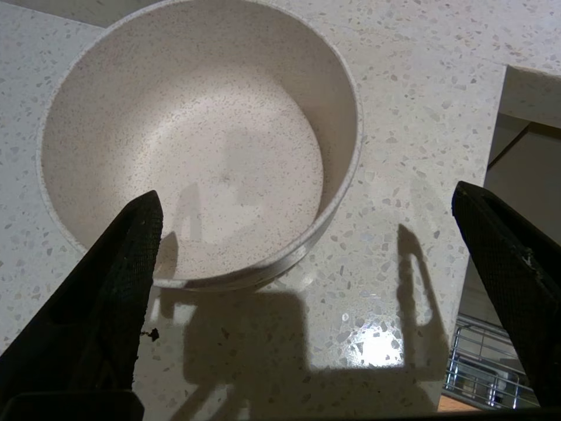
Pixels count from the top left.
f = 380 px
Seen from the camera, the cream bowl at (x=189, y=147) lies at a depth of 6.8 inches.
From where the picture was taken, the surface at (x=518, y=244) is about 3.3 inches away.
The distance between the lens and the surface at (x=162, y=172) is 6.7 inches.
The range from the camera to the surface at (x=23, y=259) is 6.5 inches.
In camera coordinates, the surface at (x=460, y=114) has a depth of 6.9 inches.
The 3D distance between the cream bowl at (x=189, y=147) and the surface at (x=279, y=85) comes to 1.9 inches.
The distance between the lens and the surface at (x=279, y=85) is 6.5 inches.
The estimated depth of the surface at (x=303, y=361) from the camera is 5.8 inches.
